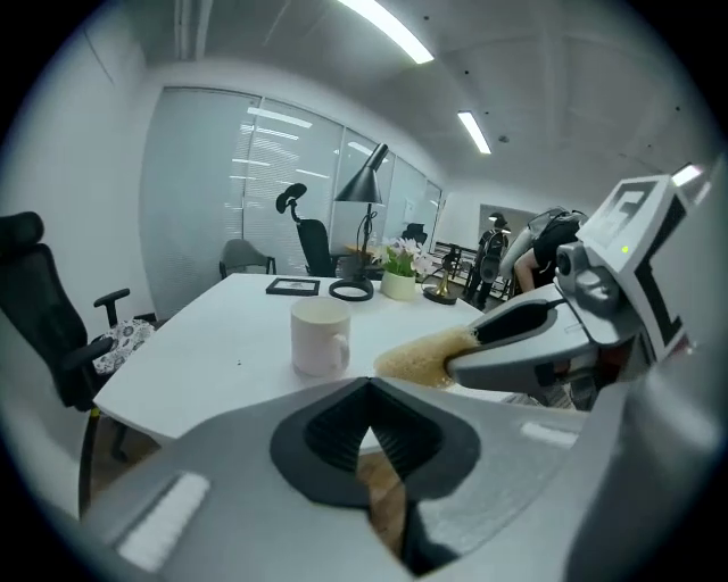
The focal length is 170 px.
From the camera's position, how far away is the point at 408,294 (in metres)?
0.56

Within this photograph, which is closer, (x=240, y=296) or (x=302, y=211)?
(x=240, y=296)

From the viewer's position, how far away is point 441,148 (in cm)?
288.8

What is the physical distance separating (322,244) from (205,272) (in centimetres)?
148.6

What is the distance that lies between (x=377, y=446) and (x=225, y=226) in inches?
82.47

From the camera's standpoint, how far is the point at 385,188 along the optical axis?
260.8cm

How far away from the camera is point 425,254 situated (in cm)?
52.2

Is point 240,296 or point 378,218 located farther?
point 378,218

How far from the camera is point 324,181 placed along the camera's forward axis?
194.2cm

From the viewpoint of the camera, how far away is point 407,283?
54.6cm

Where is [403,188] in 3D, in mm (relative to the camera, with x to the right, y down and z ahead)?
(698, -1937, 2875)

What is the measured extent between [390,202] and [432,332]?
293.1 centimetres

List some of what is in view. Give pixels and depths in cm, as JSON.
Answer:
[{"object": "cup", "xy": [320, 334], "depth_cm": 19.8}, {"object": "white worktop", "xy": [216, 342], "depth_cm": 23.9}]

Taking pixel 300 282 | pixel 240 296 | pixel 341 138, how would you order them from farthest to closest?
pixel 341 138
pixel 300 282
pixel 240 296

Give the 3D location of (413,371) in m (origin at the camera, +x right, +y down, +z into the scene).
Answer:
(0.040, 0.066, 0.134)

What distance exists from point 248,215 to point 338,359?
2.00 metres

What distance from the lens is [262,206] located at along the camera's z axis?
1.59m

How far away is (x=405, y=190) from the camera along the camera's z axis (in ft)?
9.61
